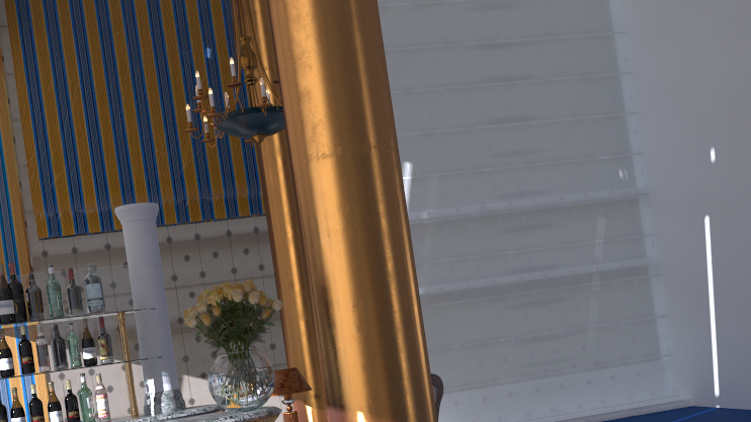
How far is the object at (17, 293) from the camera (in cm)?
448.7
